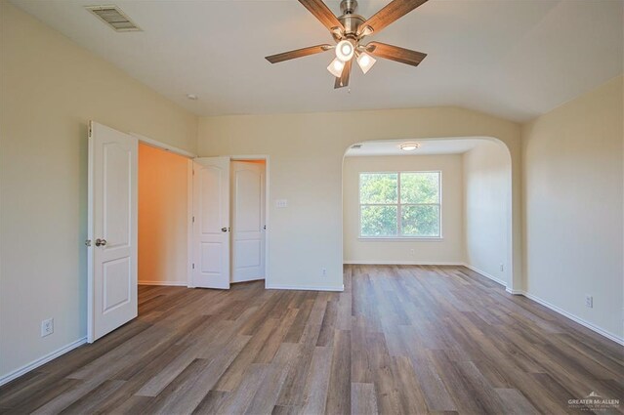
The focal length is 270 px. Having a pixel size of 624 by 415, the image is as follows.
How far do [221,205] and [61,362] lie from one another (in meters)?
2.64

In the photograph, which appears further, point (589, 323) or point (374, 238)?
point (374, 238)

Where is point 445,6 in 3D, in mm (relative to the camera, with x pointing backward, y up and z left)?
(-2071, 1540, -1024)

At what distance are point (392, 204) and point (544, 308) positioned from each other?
3540mm

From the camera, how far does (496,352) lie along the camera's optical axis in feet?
8.12

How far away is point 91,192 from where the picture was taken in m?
2.60

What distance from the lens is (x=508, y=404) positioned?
1.80 metres

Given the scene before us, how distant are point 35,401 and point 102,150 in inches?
82.1

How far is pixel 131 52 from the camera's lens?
8.96 feet

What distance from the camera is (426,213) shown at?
6541mm

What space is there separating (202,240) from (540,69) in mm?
4963

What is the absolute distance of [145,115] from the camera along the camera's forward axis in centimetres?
345

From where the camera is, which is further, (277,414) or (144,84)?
(144,84)

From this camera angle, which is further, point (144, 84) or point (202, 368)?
point (144, 84)

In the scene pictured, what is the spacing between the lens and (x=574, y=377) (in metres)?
2.10

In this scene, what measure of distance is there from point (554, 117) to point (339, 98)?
276 centimetres

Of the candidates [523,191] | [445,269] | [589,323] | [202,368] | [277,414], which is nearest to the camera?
[277,414]

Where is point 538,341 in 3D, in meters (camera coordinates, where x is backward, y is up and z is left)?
(-2.68, -1.32, -2.24)

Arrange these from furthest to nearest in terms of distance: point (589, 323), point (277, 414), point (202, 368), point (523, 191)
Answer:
point (523, 191) → point (589, 323) → point (202, 368) → point (277, 414)

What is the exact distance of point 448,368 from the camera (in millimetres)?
2217

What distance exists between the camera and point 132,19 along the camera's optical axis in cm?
225

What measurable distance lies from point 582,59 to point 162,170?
5.56m

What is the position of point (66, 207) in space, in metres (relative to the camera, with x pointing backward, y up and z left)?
(-2.47, 0.00, 2.24)
